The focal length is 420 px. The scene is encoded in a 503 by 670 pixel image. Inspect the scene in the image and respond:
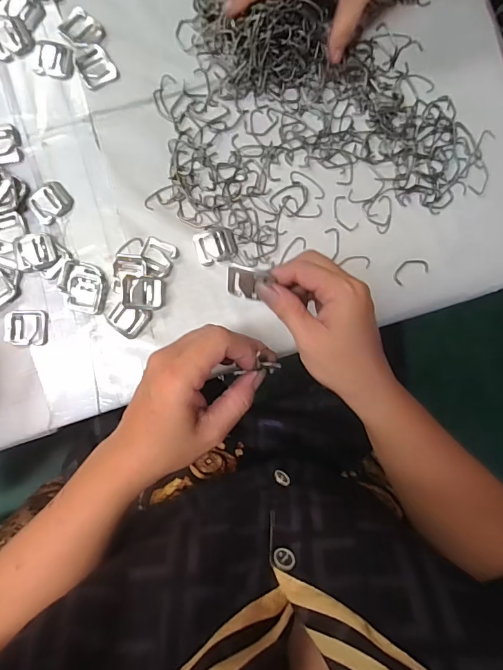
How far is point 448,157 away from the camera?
39.7 cm

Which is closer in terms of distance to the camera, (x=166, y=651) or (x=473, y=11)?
(x=166, y=651)

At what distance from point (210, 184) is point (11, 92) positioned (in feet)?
0.65

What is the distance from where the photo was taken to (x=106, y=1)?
1.272ft

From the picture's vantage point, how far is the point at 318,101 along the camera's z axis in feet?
1.29

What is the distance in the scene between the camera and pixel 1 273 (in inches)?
14.86

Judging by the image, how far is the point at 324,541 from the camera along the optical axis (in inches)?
9.91

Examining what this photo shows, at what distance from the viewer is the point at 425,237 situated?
0.40m

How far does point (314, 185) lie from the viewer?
394mm

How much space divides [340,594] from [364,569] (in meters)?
0.02

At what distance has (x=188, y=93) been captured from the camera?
389 mm

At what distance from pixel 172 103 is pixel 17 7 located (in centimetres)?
16.3

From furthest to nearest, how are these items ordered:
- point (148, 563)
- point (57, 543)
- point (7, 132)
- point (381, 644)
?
1. point (7, 132)
2. point (57, 543)
3. point (148, 563)
4. point (381, 644)

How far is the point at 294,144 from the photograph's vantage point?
1.290ft

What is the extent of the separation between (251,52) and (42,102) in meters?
0.20

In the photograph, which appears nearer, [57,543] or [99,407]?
[57,543]

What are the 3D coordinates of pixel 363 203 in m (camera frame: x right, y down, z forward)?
(0.104, -0.123, 0.396)

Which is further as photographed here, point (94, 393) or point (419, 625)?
point (94, 393)

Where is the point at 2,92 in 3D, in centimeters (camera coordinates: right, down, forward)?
(-22.7, -22.1, 38.6)

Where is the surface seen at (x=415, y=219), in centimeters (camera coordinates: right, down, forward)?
(15.4, -10.8, 39.7)

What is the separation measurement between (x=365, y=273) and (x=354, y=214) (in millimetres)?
56

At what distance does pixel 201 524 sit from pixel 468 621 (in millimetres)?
151

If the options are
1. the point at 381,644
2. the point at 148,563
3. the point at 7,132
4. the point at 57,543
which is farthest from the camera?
the point at 7,132
